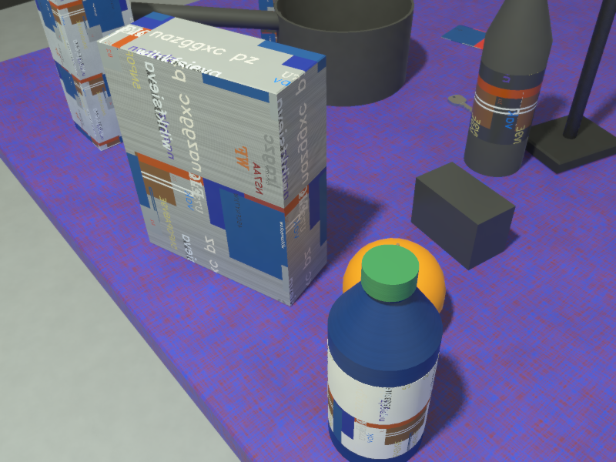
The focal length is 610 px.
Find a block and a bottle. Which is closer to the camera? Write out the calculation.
Block: at (461, 215), depth ≈ 51.2 cm
Bottle: at (382, 359), depth ≈ 32.6 cm
Compare the depths: 32.6 < 51.2
Closer: bottle
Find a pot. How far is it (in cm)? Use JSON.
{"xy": [348, 54], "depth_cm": 69.8}
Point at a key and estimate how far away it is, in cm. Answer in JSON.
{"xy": [459, 102], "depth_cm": 74.0}
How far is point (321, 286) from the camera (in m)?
0.524
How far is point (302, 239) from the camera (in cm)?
48.1
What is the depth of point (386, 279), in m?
0.311
